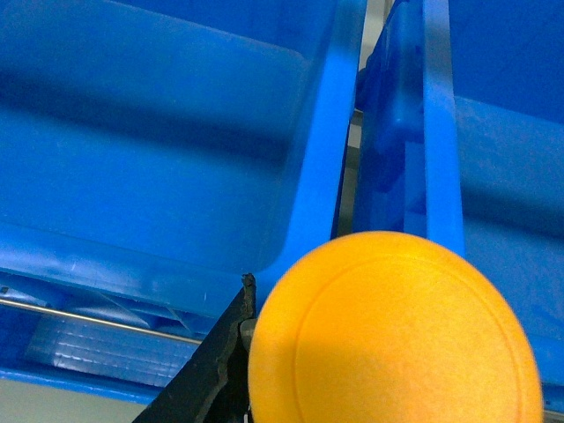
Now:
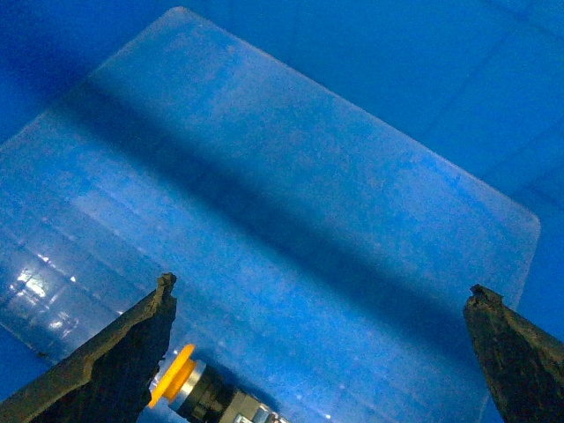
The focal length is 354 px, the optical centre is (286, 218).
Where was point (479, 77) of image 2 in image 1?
out of view
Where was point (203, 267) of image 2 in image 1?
[21, 150]
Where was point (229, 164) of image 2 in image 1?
[27, 72]
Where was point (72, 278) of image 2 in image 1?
out of view
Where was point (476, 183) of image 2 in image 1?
[246, 42]
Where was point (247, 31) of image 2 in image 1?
out of view
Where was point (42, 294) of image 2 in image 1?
out of view
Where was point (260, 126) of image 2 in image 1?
[49, 39]
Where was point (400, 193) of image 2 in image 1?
[185, 62]
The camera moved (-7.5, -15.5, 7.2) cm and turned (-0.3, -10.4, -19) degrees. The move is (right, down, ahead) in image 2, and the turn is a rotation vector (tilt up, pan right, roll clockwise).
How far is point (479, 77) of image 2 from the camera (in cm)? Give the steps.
In image 1: out of view, so can't triangulate
Depth ≈ 23.5 cm
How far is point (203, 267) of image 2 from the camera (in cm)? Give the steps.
In image 1: (21, 150)
Lens distortion: small
Without the rotation = (21, 150) rotated by (0.3, 10.4, 19) degrees = (141, 90)
Disparity in y = 90 - 267 = -177 px
Pixels from centre = 90 - 218 = -128 px
Depth = (focal length · move down - pixels from centre · move ahead) / disparity = (354 · (-15.5) - (-128) · 7.2) / (-177) = (-5487 - (-921.6)) / (-177) = -4565.4 / (-177) = 25.8 cm
